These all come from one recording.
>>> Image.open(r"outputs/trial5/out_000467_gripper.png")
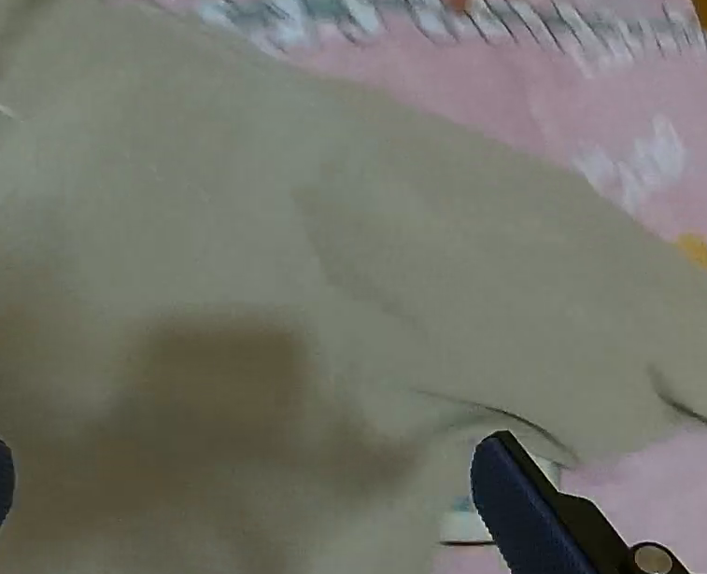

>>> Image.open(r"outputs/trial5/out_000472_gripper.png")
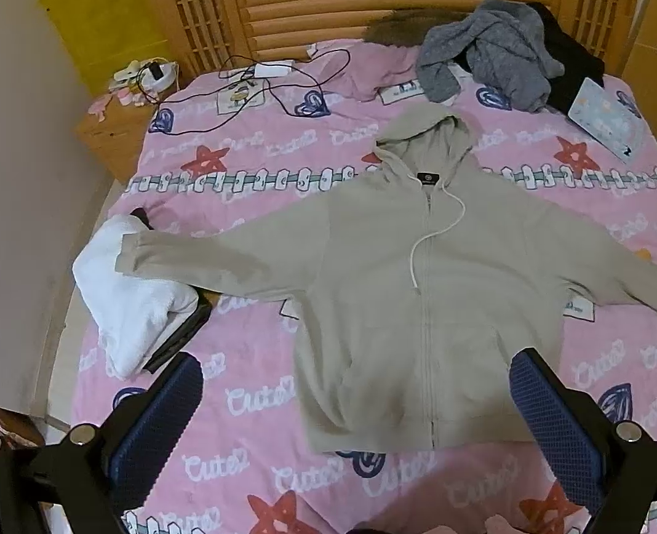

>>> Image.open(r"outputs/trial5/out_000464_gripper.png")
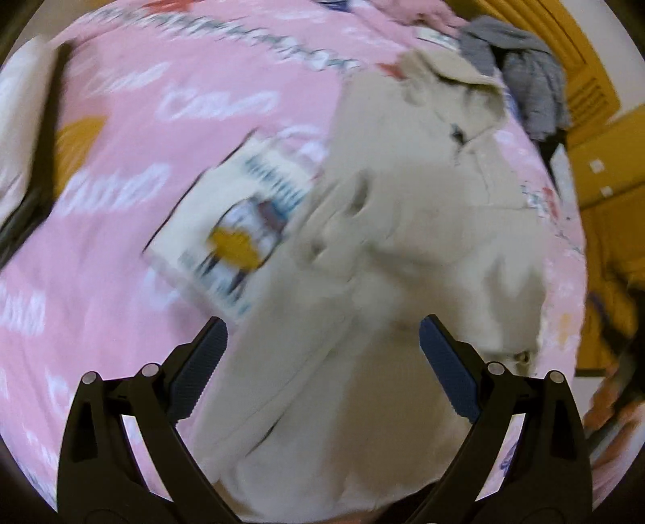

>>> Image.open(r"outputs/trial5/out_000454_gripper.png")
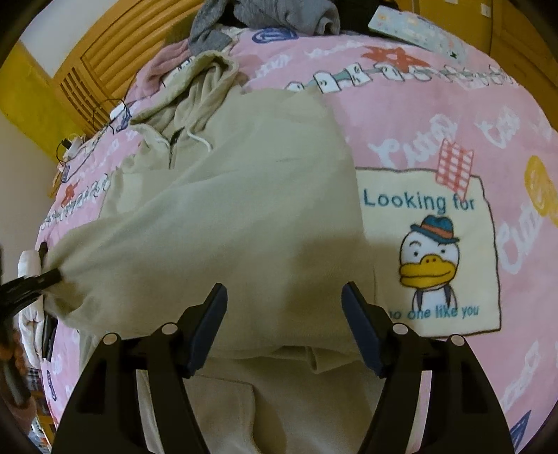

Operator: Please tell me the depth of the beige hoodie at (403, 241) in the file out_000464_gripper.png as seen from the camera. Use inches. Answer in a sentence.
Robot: The distance from the camera to the beige hoodie at (403, 241) in the file out_000464_gripper.png comes out to 10.6 inches.
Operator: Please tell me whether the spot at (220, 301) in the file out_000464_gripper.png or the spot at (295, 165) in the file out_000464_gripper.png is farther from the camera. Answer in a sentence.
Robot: Of the spot at (220, 301) in the file out_000464_gripper.png and the spot at (295, 165) in the file out_000464_gripper.png, the one farther from the camera is the spot at (295, 165) in the file out_000464_gripper.png.
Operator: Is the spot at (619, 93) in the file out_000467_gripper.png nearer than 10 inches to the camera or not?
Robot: no
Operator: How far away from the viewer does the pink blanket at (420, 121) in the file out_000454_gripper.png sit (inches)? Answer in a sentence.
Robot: The pink blanket at (420, 121) in the file out_000454_gripper.png appears at a camera distance of 8.5 inches.
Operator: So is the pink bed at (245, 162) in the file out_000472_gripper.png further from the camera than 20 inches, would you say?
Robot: yes
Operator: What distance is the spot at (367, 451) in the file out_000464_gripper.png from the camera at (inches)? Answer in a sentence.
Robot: The spot at (367, 451) in the file out_000464_gripper.png appears at a camera distance of 8.1 inches.
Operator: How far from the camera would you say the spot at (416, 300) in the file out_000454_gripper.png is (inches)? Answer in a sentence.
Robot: From the lens, the spot at (416, 300) in the file out_000454_gripper.png is about 5.8 inches away.
